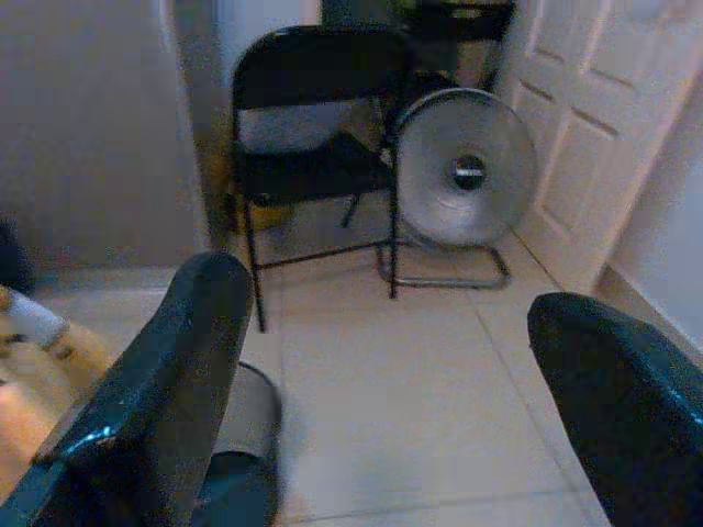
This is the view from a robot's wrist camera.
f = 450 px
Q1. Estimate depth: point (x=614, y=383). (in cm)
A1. Roughly 7.4 centimeters.

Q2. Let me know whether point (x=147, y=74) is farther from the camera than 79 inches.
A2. No.

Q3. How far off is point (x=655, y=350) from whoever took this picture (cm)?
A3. Roughly 7.0 centimeters.

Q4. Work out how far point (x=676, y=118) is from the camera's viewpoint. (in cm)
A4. Roughly 95.4 centimeters.

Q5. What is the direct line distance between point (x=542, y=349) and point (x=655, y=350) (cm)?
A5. Roughly 3.0 centimeters.

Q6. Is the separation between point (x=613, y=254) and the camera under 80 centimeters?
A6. No.

